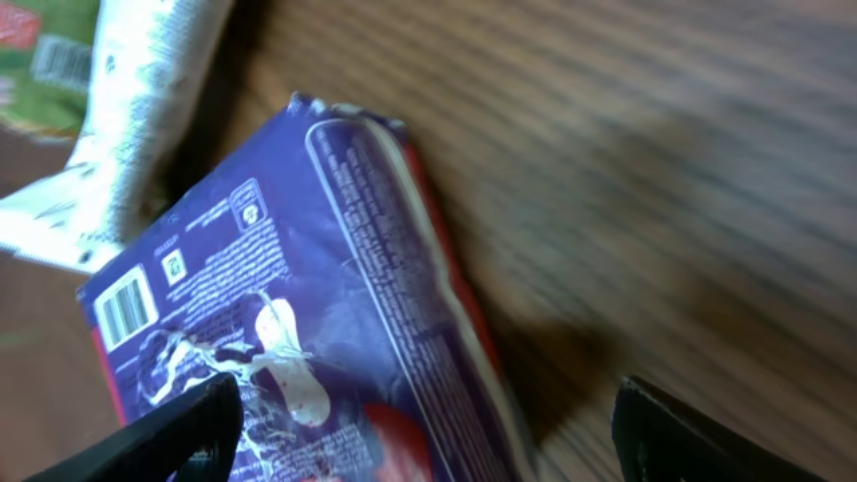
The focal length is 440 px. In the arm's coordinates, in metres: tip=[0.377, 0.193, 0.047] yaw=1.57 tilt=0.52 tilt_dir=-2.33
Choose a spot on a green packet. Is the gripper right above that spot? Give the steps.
Green packet: pixel (46, 26)
Spot straight below the gripper: (429, 392)
Error right in the image ≈ -0.171 m
Error up in the image ≈ 0.112 m
Image right, in the arm's axes = (cos(yaw), sin(yaw)) = (cos(1.57), sin(1.57)) = (0.001, 1.000)
Image up, in the arm's axes = (-sin(yaw), cos(yaw)) = (-1.000, 0.001)
Move = error right × image right + error up × image up = -0.171 × (0.001, 1.000) + 0.112 × (-1.000, 0.001) = (-0.112, -0.171) m
Goal = tip + move = (0.377, 0.193) + (-0.112, -0.171) = (0.265, 0.022) m
Length of the move = √((-0.112)² + (-0.171)²) = 0.204 m
Lined up (within 0.02 m)? 0.204 ≥ 0.02, so no
